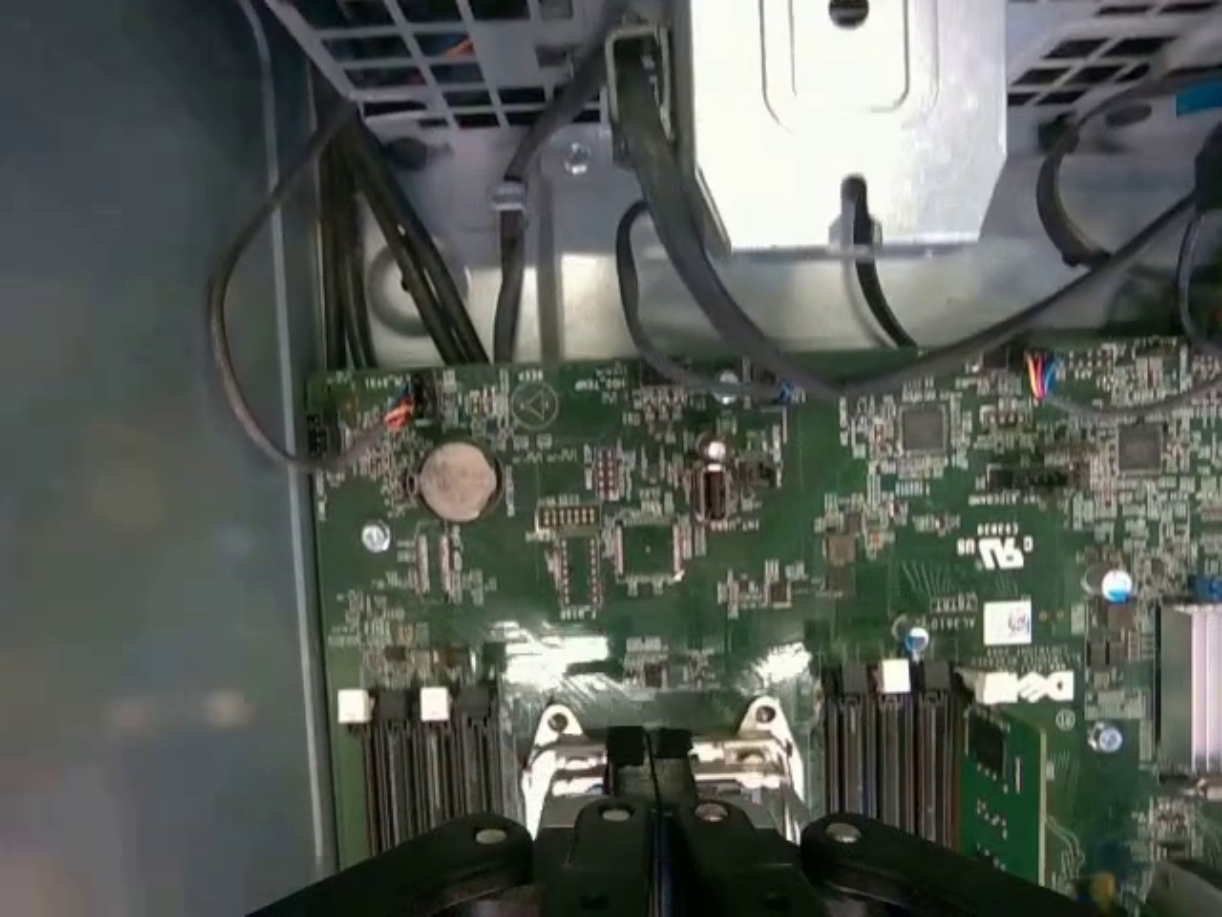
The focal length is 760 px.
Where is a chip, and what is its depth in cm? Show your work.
Location: (1138, 440)
Opposite edges: (1140, 425), (1140, 472)
Apparent size = 472 - 425 = 47 px
Physical size: about 1.3 cm
Distance from the camera = focal length * physical size / apparent size = 760 * 1.3 / 47 = 21.0 cm
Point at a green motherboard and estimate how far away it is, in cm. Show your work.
Location: (604, 539)
Opposite edges: (323, 632), (1203, 632)
Apparent size = 1203 - 323 = 880 px
Physical size: about 22.9 cm
Distance from the camera = focal length * physical size / apparent size = 760 * 22.9 / 880 = 19.8 cm
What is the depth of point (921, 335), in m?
0.210
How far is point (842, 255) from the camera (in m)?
0.122
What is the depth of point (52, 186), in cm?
11.4
